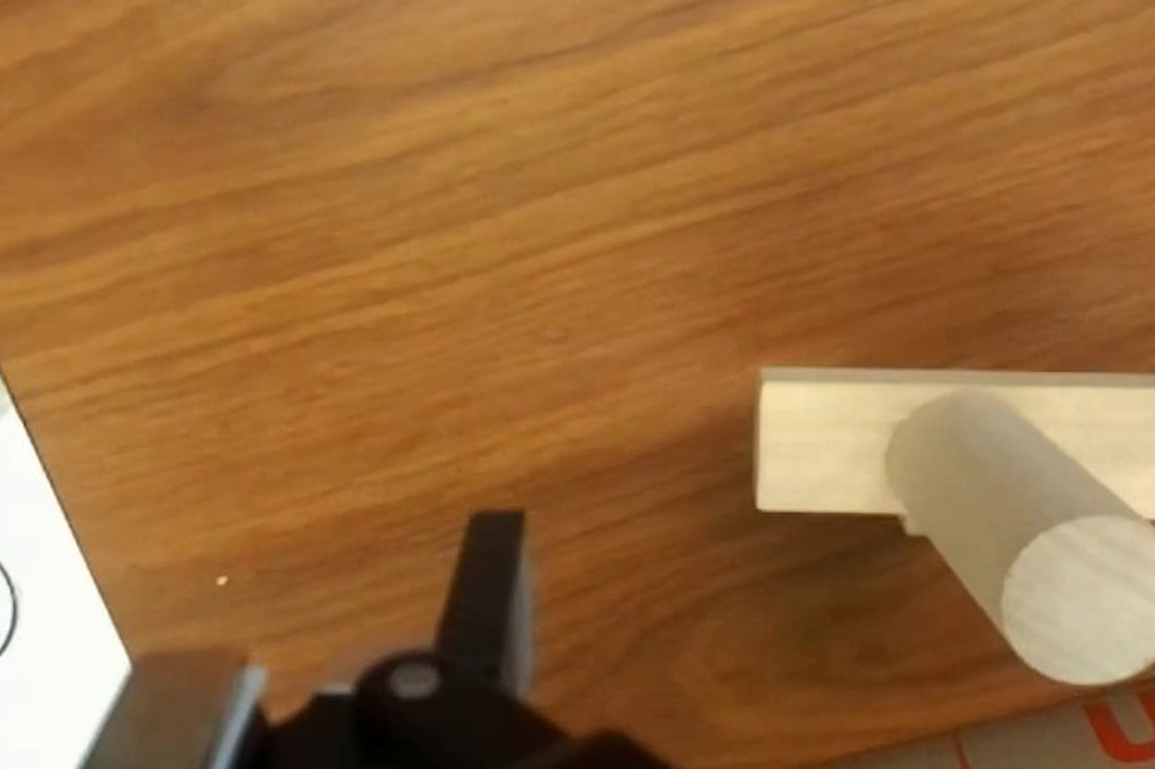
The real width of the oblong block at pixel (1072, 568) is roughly 3 centimeters.
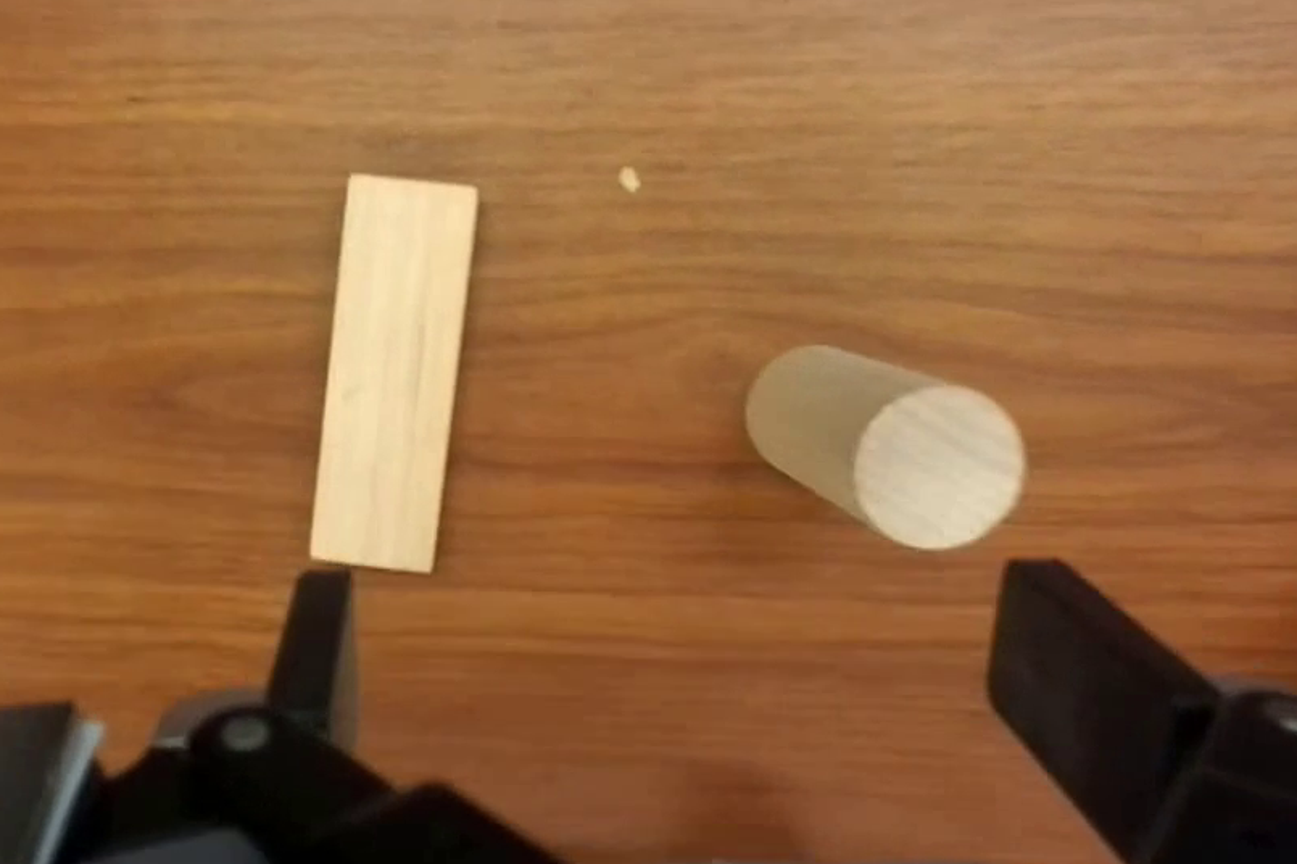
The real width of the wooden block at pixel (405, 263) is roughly 3 centimeters.
